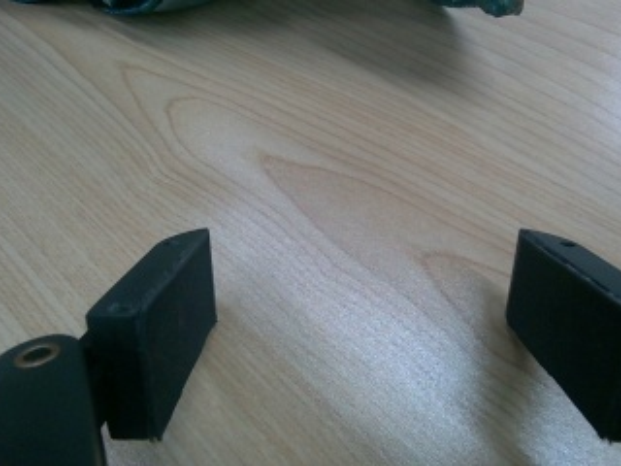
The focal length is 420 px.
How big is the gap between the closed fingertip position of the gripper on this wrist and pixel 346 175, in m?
0.029

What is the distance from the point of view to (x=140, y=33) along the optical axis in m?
0.165

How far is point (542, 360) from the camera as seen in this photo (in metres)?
0.083

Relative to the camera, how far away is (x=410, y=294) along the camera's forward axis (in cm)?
10.5

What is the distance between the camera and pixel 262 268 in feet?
0.362

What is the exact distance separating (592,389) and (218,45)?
156mm

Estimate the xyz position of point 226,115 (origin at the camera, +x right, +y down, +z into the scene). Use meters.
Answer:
(-0.028, -0.039, 0.140)

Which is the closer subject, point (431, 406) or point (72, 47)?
point (431, 406)

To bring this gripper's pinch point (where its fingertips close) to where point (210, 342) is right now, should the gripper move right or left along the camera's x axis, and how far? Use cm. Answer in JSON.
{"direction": "left", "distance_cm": 3.6}

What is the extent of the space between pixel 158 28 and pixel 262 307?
0.414 ft

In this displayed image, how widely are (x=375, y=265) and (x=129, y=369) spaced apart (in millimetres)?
65

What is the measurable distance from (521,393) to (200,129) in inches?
4.60

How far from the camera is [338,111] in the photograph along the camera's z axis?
0.458 ft

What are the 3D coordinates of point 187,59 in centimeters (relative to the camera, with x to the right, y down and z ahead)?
(-4.5, -6.4, 15.6)

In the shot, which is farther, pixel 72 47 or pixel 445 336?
pixel 72 47

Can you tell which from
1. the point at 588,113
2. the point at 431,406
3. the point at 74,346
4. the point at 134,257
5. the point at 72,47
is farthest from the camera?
the point at 72,47

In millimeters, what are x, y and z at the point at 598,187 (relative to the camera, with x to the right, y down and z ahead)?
(85, -13, 121)

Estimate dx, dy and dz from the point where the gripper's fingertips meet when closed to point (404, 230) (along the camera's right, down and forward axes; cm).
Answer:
(1.3, -0.9, 0.3)

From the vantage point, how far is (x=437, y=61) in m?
0.152

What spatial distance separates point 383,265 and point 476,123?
0.062 metres

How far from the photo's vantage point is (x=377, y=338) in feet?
0.327

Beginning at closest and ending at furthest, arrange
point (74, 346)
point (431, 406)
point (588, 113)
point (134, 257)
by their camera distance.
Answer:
point (74, 346) < point (431, 406) < point (134, 257) < point (588, 113)

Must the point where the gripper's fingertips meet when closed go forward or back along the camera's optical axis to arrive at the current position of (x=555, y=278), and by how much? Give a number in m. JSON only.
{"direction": "back", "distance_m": 0.038}

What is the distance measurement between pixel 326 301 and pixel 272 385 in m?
0.024

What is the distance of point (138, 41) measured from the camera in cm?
16.2

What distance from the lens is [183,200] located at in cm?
12.2

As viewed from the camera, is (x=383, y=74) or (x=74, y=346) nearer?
(x=74, y=346)
